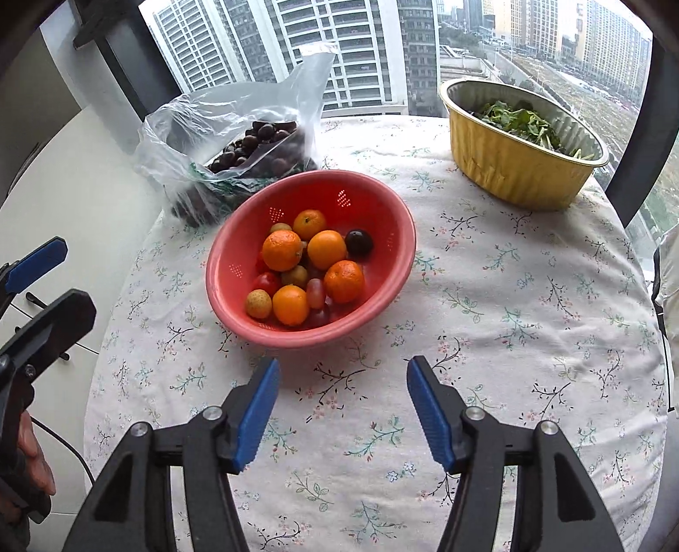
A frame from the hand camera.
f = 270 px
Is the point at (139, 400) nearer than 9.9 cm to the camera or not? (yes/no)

no

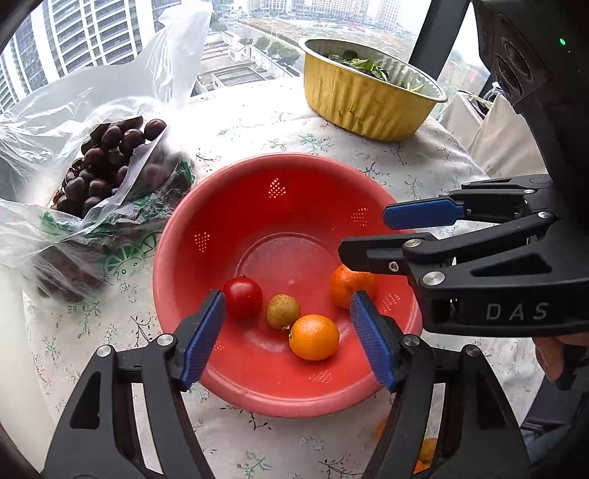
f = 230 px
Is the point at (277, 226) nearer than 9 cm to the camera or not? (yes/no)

no

